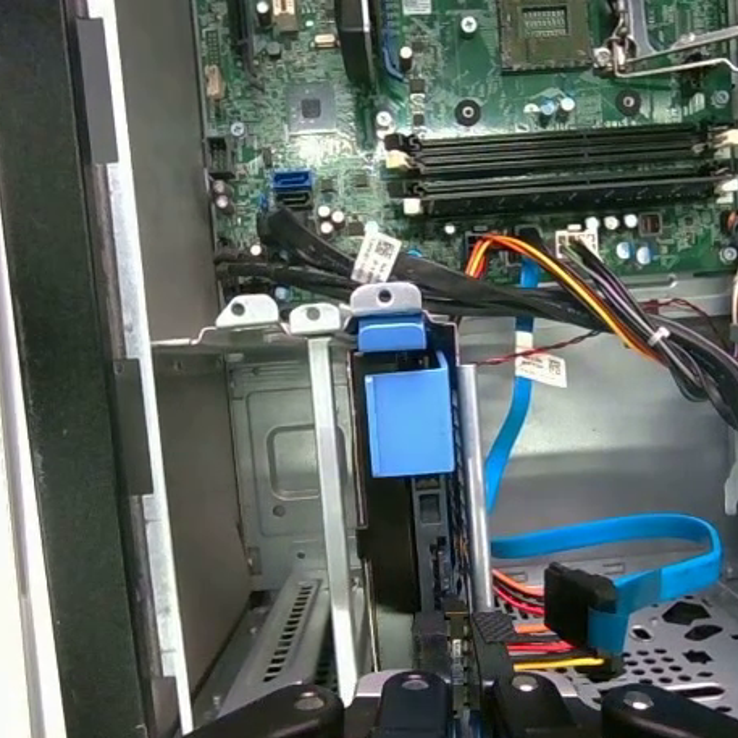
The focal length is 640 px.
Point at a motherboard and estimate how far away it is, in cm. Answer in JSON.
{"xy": [438, 125], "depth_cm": 29.6}
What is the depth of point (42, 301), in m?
0.141
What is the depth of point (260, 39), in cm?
29.1
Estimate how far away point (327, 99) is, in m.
0.294
